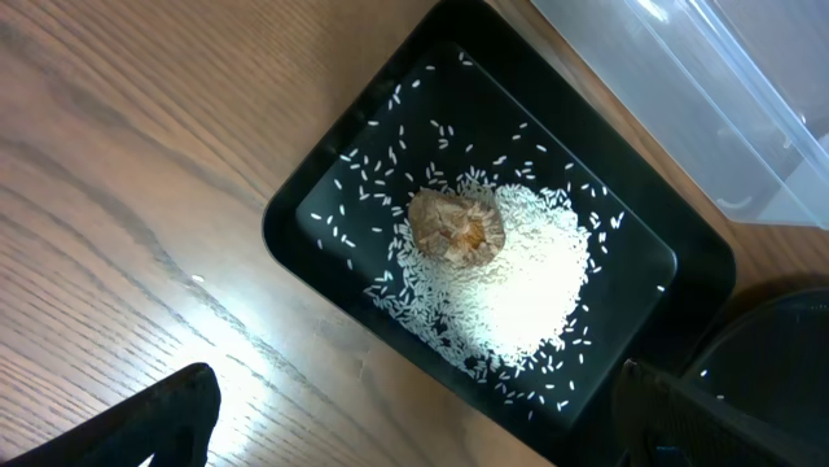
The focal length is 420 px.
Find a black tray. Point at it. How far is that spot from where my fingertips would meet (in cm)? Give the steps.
Where the fingertips would meet: at (413, 383), depth ≈ 9.5 cm
Black tray: at (490, 88), depth ≈ 28.3 cm
Ahead = object depth - fingertip depth = 28.3 - 9.5 = 18.8 cm
Right of the fingertips ≈ 5.0 cm
Down from the fingertips ≈ -13.1 cm
Distance = sqrt(ahead^2 + right^2 + down^2) = sqrt(18.8^2 + 5.0^2 + (-13.1)^2) = 23.5 cm
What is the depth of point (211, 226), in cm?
25.1
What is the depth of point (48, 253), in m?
0.234
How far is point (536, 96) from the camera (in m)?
0.279
